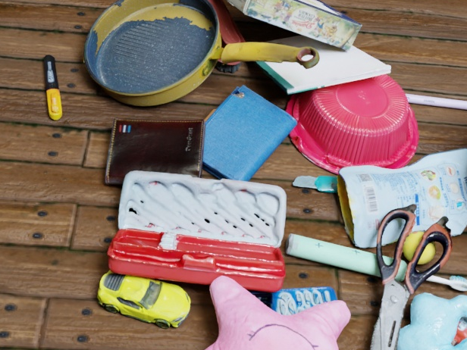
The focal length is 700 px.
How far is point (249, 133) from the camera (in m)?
0.913
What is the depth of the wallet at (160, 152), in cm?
89.4
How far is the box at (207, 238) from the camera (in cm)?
81.7
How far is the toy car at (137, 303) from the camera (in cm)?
77.4
